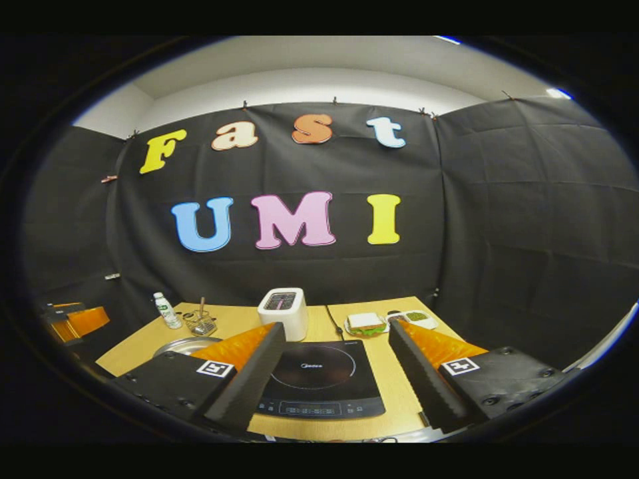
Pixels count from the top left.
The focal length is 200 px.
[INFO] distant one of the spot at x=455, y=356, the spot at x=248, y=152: the spot at x=248, y=152
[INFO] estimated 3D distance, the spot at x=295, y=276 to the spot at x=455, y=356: 92.4 cm
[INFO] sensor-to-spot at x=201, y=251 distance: 93.5 cm
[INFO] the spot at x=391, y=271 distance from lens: 98.5 cm
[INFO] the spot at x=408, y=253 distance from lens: 97.8 cm
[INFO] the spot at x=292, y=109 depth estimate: 83.8 cm
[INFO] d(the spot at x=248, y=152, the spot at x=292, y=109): 36.1 cm
